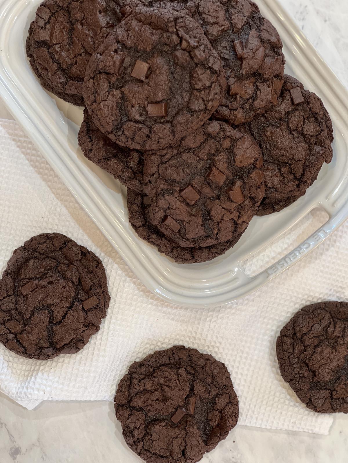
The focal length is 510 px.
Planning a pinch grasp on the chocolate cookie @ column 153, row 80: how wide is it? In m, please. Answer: 0.088 meters
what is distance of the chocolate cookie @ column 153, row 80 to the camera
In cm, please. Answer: 31.2 centimeters
